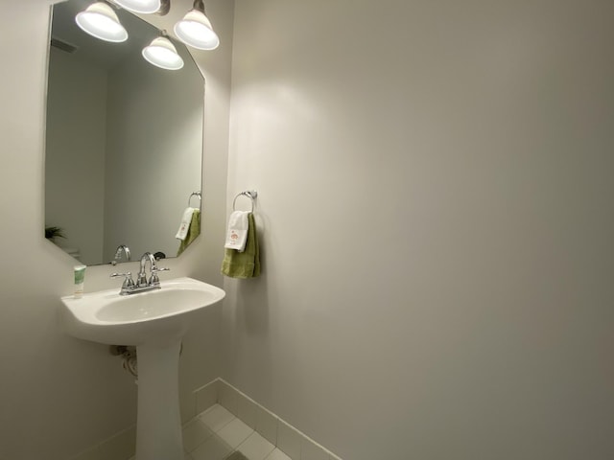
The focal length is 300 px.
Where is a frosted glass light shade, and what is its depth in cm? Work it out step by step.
Location: (197, 31)
Opposite edges: (181, 19), (217, 46)
Apparent span = √((217 − 181)² + (46 − 19)²) = 45 px
Actual span ≈ 17.0 cm
Depth = focal length × actual span ÷ apparent span = 300 × 17.0 ÷ 45 = 113.3 cm
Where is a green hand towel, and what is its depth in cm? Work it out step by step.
Location: (244, 258)
Opposite edges: (235, 277), (252, 214)
Apparent span = √((252 − 235)² + (277 − 214)²) = 65 px
Actual span ≈ 28.8 cm
Depth = focal length × actual span ÷ apparent span = 300 × 28.8 ÷ 65 = 132.9 cm
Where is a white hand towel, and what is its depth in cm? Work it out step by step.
Location: (237, 231)
Opposite edges: (234, 248), (241, 211)
Apparent span = √((241 − 234)² + (248 − 211)²) = 38 px
Actual span ≈ 16.7 cm
Depth = focal length × actual span ÷ apparent span = 300 × 16.7 ÷ 38 = 131.8 cm
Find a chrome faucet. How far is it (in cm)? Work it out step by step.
Location: (141, 277)
Opposite edges: (119, 292), (169, 268)
Apparent span = √((169 − 119)² + (292 − 268)²) = 55 px
Actual span ≈ 21.6 cm
Depth = focal length × actual span ÷ apparent span = 300 × 21.6 ÷ 55 = 117.8 cm
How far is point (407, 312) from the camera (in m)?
1.007
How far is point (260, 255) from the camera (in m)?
1.378
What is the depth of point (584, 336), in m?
0.777
